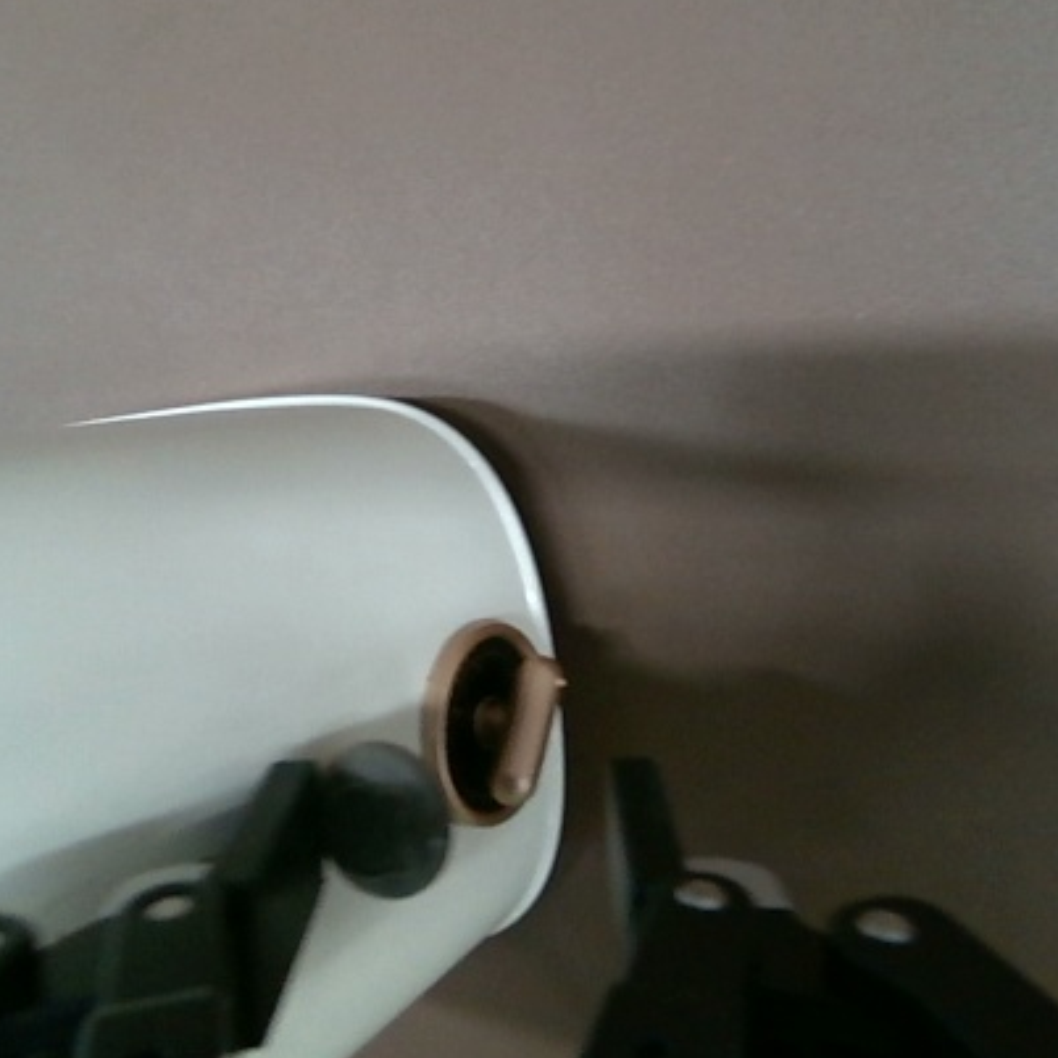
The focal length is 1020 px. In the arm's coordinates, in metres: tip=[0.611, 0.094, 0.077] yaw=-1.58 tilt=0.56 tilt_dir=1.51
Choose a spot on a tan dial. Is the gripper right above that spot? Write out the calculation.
Tan dial: at (496, 717)
Spot straight below the gripper: (469, 800)
Offset right in the image ≈ -0.020 m (measured in the arm's xy plane; from this camera angle, the point appears right of the landing spot)
Offset up in the image ≈ -0.002 m
Image right, in the arm's axes = (cos(yaw), sin(yaw)) = (cos(-1.58), sin(-1.58)) = (-0.009, -1.000)
Image up, in the arm's axes = (-sin(yaw), cos(yaw)) = (1.000, -0.009)
Move = offset right × image right + offset up × image up = -0.020 × (-0.009, -1.000) + (-0.002) × (1.000, -0.009) = (-0.002, 0.020) m
New position = tip + move = (0.611, 0.094) + (-0.002, 0.020) = (0.609, 0.114) m
Distance to move = √((-0.002)² + 0.020²) = 0.02010 m
Lined up (within 0.02 m)? 0.02010 ≥ 0.02, so no
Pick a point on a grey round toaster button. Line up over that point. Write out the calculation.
Grey round toaster button: at (385, 819)
Spot straight below the gripper: (469, 800)
Offset right in the image ≈ -0.009 m
Offset up in the image ≈ -0.002 m
Image right, in the arm's axes = (cos(yaw), sin(yaw)) = (cos(-1.58), sin(-1.58)) = (-0.009, -1.000)
Image up, in the arm's axes = (-sin(yaw), cos(yaw)) = (1.000, -0.009)
Move = offset right × image right + offset up × image up = -0.009 × (-0.009, -1.000) + (-0.002) × (1.000, -0.009) = (-0.002, 0.009) m
New position = tip + move = (0.611, 0.094) + (-0.002, 0.009) = (0.609, 0.103) m
Distance to move = √((-0.002)² + 0.009²) = 0.009 m
Lined up before the move (within 0.02 m)? 0.009 < 0.02, so yes
